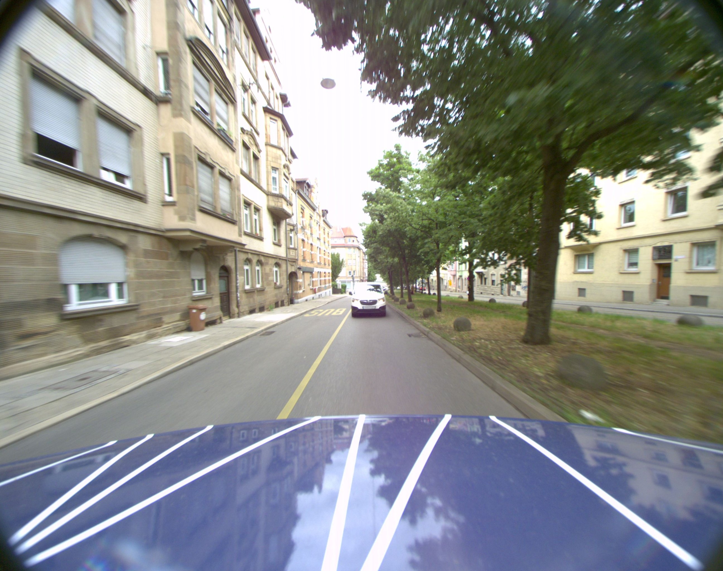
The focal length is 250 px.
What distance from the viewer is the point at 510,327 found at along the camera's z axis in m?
8.77

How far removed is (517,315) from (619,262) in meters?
13.6

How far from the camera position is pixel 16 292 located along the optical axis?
4.66 meters

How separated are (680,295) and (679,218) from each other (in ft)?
15.2

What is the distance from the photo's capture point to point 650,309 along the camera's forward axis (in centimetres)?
1576

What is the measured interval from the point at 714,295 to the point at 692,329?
37.6 feet

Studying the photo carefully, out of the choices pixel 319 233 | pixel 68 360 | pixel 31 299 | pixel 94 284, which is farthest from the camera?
pixel 319 233

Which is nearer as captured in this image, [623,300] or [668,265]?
[668,265]

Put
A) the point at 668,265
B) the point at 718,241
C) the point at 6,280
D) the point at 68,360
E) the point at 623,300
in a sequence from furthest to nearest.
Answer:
the point at 623,300 → the point at 668,265 → the point at 718,241 → the point at 68,360 → the point at 6,280

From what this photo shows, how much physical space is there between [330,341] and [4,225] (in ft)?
22.6

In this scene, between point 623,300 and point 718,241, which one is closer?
point 718,241

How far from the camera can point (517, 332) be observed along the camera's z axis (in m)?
7.67

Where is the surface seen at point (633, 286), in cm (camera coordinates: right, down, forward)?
(1876, -13, 1763)

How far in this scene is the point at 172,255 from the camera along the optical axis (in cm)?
843

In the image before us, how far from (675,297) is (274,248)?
25.3 m

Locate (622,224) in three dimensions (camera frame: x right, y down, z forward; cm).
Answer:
(1896, -465, 1853)

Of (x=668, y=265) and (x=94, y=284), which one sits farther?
(x=668, y=265)

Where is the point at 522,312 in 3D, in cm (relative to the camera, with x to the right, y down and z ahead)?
(870, 129, 1381)

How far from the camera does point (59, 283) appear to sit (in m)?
5.47

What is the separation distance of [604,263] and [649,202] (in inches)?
193

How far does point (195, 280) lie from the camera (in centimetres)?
985

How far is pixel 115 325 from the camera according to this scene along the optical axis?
650 cm

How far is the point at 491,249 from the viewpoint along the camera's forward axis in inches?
272
